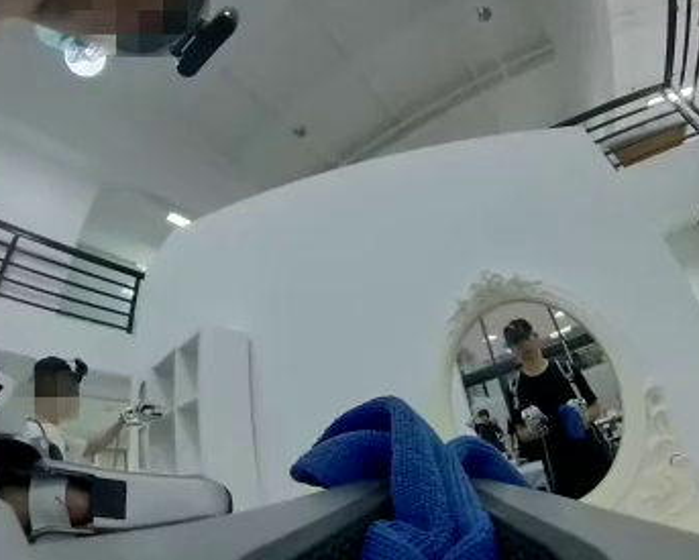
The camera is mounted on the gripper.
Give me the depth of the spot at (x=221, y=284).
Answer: 1947 millimeters
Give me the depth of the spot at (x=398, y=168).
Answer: 1299 millimeters
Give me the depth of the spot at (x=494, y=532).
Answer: 58 millimeters
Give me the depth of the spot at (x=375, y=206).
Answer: 1286 millimeters
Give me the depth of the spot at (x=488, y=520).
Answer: 60 millimeters
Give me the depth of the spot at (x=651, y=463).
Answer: 379 millimeters
